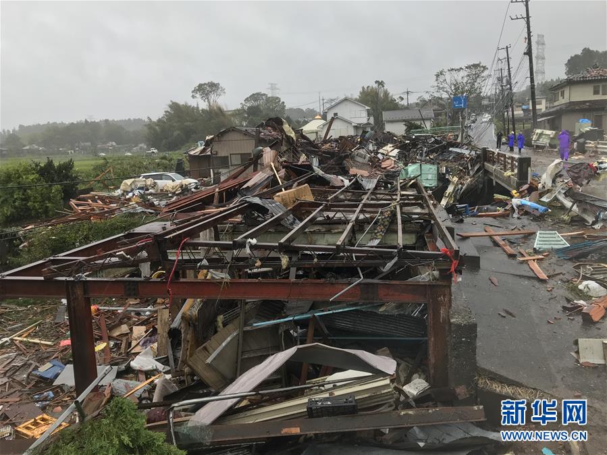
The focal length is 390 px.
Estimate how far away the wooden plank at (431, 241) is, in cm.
651.6
